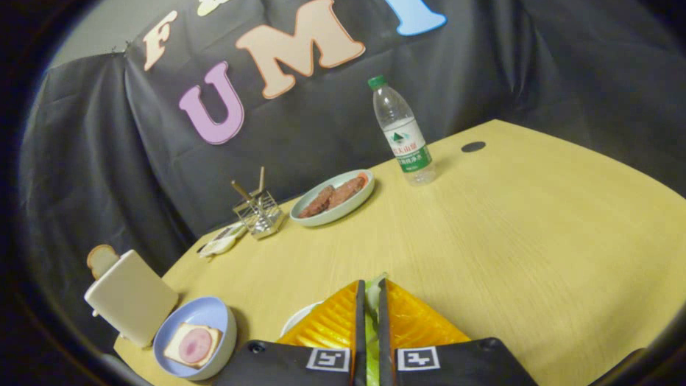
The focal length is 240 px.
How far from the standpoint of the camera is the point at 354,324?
9.5 centimetres

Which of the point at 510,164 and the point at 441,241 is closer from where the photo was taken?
the point at 441,241

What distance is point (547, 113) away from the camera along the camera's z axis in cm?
54.2

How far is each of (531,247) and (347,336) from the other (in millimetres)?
209

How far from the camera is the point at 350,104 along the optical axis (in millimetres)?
721

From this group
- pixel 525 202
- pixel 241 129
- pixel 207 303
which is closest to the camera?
pixel 525 202

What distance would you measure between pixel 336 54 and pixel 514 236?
2.441ft

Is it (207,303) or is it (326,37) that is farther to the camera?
(326,37)

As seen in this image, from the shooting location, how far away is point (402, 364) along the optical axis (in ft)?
0.189

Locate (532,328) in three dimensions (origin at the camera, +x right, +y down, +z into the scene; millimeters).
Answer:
(137, 122, 111)

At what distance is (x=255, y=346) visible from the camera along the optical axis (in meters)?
0.068

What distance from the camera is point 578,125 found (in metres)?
0.511

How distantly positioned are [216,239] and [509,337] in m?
0.788

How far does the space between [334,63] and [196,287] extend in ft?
2.708

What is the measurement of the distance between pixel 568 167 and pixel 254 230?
656 mm

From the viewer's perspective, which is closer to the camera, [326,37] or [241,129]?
[326,37]

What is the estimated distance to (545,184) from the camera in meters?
0.246

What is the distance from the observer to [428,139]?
0.698 m

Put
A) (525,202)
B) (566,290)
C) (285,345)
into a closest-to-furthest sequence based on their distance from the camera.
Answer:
(285,345) < (566,290) < (525,202)

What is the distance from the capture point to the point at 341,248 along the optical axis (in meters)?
0.373

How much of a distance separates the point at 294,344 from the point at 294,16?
93.3 cm

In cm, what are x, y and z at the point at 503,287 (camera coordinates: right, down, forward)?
(13.9, 9.9, 16.4)

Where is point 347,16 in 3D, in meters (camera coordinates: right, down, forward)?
(-0.014, -0.650, 0.578)
